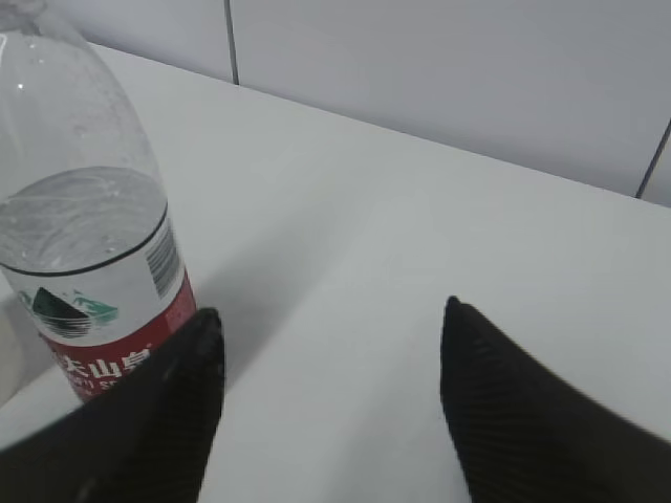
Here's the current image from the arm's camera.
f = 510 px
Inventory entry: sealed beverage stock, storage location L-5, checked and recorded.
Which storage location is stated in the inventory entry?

The stated storage location is L-5.

Find the depth of pixel (490, 79). Use cm.

41.9 cm

How far back from the lens is pixel (445, 84)? Use cm.

44.0 cm

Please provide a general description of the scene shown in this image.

A clear plastic container with a red and white label stands at the left of a pale, mostly empty work area, with a grey backdrop behind it. Two dark, blurred gripper fingers reach in from the bottom of the view.

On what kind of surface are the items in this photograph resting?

A plain, smooth white surface.

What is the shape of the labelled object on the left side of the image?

It is roughly cylindrical, with an upper part that tapers towards the top.

Distance of the bottle at (85, 210) from the lens? Use cm.

16.7 cm

